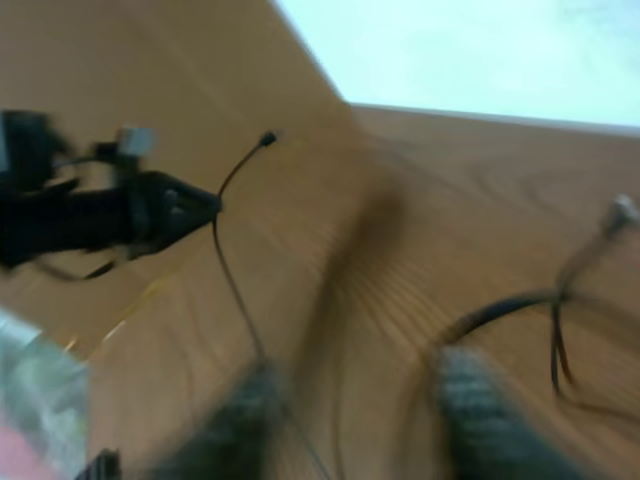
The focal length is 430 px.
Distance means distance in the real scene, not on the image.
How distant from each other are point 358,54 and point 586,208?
52.6 centimetres

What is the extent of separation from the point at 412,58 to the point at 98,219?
0.514 meters

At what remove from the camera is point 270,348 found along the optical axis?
0.586m

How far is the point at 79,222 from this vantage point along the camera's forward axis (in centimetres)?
40.4

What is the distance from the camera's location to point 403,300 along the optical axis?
49.3 cm

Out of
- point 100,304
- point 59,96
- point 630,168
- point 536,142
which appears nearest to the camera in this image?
point 630,168

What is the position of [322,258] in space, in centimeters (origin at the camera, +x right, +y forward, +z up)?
(0.4, 64.7, -2.7)

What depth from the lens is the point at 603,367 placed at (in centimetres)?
32.0

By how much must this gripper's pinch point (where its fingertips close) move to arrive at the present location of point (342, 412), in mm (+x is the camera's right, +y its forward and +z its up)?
(18, 352, -144)

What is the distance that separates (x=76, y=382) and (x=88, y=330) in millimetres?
152

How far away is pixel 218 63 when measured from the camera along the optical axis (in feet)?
2.902

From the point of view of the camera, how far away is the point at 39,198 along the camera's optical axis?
1.273 ft

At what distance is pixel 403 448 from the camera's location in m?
0.381

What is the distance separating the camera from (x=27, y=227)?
1.251 ft

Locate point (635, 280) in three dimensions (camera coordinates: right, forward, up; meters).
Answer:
(0.265, 0.345, -0.034)

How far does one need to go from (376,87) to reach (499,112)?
297 millimetres

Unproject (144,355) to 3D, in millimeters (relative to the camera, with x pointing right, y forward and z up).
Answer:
(-311, 792, -206)

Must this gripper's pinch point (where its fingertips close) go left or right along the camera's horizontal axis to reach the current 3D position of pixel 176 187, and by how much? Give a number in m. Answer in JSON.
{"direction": "left", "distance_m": 0.155}

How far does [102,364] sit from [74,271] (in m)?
0.195

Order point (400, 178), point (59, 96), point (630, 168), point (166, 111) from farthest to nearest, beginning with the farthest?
point (166, 111) > point (59, 96) > point (400, 178) > point (630, 168)

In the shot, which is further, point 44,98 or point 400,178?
point 44,98

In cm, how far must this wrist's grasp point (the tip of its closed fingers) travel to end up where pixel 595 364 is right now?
31.9

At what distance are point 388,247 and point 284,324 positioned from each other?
0.179 m

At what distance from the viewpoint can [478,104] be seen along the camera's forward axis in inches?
24.86

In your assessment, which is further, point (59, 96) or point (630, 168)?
point (59, 96)

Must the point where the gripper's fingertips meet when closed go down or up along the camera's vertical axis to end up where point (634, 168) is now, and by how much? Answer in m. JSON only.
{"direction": "up", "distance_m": 0.106}

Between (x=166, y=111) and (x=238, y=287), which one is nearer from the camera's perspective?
(x=238, y=287)
